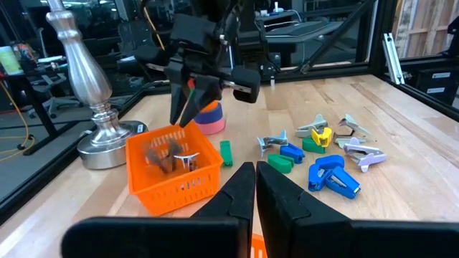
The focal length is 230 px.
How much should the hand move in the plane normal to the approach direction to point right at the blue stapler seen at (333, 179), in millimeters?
118 mm right, 101 mm down

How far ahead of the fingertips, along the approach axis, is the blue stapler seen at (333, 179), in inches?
6.2 in

